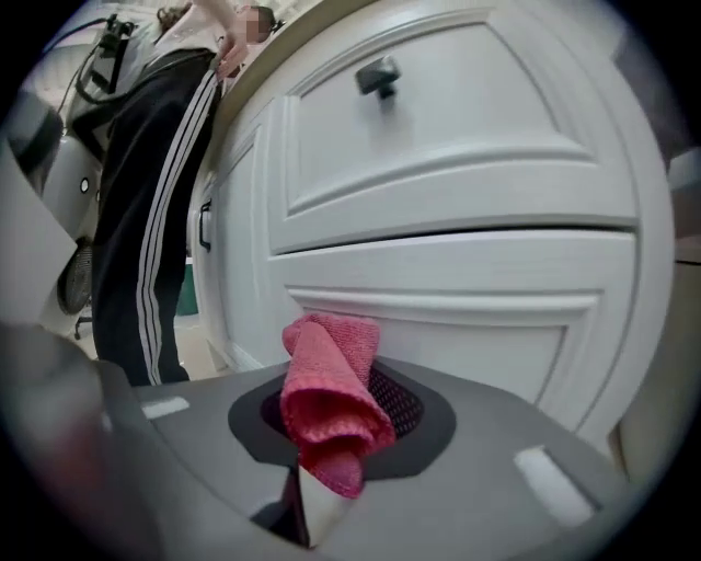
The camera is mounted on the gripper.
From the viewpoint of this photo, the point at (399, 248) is 10.3 cm away.
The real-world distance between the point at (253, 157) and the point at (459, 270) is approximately 28.8 cm.
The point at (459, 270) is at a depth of 8.5 cm.
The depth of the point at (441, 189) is 8.3 cm.
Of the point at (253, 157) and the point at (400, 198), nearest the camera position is the point at (400, 198).
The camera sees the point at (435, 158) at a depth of 8.1 cm.
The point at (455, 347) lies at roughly 9.3 cm from the camera.
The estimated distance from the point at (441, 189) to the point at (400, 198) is 2.6 cm.
